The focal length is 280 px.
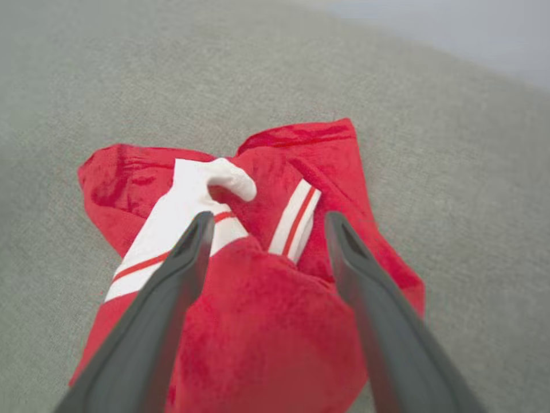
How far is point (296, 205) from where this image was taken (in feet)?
0.643

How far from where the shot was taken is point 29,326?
198 mm

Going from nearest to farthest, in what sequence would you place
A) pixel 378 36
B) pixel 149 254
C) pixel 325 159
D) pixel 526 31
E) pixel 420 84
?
pixel 149 254 < pixel 325 159 < pixel 420 84 < pixel 378 36 < pixel 526 31

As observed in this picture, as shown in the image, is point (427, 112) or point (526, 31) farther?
point (526, 31)

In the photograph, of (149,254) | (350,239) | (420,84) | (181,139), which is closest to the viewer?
(350,239)

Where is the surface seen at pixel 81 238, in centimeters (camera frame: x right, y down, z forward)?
(-15.2, 2.5, 21.2)

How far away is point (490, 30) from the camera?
37.4 cm

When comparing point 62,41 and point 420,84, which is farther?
point 62,41

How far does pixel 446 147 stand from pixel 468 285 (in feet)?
0.369

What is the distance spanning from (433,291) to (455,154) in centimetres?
11.7

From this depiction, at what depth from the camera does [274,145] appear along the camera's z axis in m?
0.216

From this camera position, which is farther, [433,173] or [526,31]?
[526,31]

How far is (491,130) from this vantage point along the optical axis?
0.795 ft

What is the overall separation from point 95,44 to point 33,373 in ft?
1.066

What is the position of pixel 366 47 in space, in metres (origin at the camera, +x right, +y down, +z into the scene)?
(0.096, -0.166, 0.290)

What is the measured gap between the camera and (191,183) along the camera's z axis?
168 millimetres

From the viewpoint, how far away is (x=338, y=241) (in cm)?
9.2

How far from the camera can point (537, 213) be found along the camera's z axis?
21.0 cm

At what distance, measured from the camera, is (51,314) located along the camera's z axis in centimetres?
19.8

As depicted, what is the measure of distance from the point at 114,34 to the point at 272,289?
13.49 inches

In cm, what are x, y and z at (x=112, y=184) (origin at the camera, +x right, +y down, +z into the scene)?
(-12.3, -1.6, 20.6)

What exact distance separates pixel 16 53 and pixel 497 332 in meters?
0.533

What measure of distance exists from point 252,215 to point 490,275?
168 mm
